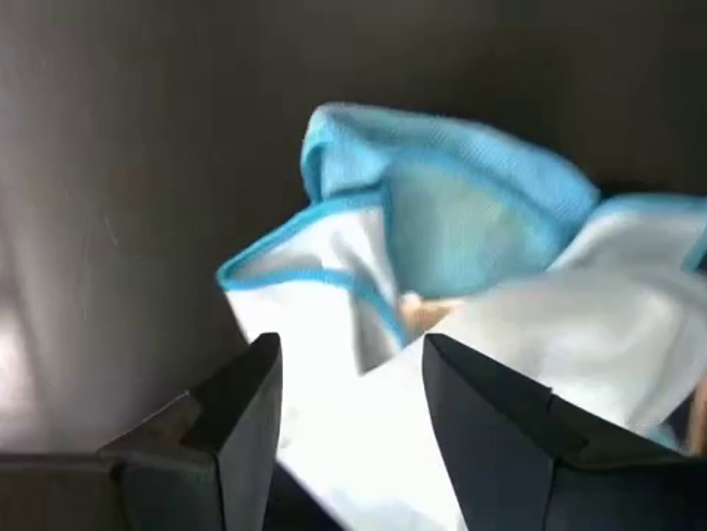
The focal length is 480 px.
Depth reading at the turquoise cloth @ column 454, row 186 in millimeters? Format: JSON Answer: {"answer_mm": 197}
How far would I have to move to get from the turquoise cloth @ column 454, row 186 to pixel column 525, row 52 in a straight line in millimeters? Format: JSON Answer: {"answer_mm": 55}
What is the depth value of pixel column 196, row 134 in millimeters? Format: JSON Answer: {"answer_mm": 214}
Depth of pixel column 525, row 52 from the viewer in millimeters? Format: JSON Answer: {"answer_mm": 186}
